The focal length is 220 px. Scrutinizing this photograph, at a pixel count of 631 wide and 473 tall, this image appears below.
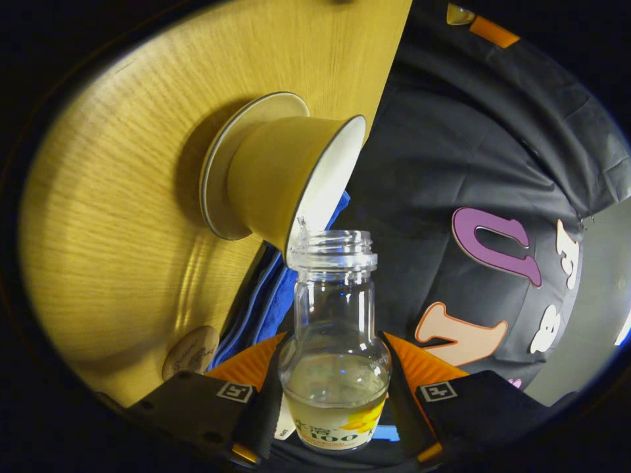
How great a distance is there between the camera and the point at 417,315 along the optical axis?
443 mm

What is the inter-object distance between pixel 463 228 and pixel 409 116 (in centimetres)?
36.8

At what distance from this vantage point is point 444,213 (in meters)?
0.466

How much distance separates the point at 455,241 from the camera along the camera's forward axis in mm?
470

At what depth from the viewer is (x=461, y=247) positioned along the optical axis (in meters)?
0.451

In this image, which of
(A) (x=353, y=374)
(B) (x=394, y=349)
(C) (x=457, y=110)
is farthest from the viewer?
(C) (x=457, y=110)

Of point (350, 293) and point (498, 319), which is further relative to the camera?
point (498, 319)

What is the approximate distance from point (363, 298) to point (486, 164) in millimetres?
549

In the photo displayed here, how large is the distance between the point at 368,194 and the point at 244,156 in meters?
0.495

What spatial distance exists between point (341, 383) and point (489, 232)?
0.575 m

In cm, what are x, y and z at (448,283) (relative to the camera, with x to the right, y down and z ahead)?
(34.5, 14.0, 45.4)

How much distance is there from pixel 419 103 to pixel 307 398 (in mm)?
649

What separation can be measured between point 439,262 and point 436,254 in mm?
26

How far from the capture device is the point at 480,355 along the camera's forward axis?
354mm

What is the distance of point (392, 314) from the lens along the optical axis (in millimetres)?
457

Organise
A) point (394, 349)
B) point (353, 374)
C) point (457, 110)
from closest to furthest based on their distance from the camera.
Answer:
1. point (353, 374)
2. point (394, 349)
3. point (457, 110)

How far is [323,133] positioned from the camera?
0.078 metres

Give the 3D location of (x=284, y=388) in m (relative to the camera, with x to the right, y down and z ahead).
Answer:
(-0.018, 0.084, 0.076)

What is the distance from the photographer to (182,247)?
0.373 feet

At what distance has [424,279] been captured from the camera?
1.551 feet

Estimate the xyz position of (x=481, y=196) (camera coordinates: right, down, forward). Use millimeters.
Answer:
(419, -123, 401)

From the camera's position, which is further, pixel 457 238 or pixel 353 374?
pixel 457 238

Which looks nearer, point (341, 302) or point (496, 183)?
point (341, 302)
